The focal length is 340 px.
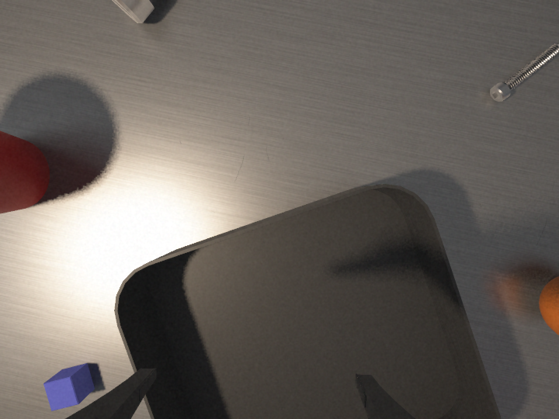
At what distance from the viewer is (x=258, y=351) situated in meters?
0.266

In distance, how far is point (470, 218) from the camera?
26.0 centimetres

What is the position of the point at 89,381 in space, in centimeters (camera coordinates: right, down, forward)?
(-15.0, 13.6, 27.1)

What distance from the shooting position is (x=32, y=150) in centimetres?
25.6

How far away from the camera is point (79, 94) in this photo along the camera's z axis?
266 mm

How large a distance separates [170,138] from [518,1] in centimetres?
27.8

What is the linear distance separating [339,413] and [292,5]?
1.030ft

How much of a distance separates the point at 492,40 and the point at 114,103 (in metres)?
0.289

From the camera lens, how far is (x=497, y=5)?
0.253 m

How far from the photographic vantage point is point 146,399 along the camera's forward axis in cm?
21.8

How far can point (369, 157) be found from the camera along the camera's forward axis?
26.1 cm

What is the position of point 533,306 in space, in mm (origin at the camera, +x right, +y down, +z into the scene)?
(194, 74, 261)

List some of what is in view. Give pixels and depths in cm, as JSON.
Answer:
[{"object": "block", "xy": [69, 386], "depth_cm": 25.3}, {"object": "bolt", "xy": [523, 74], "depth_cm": 24.5}, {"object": "bin", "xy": [307, 316], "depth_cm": 26.4}]

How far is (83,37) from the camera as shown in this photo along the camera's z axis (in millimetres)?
264

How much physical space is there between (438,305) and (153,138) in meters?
0.248
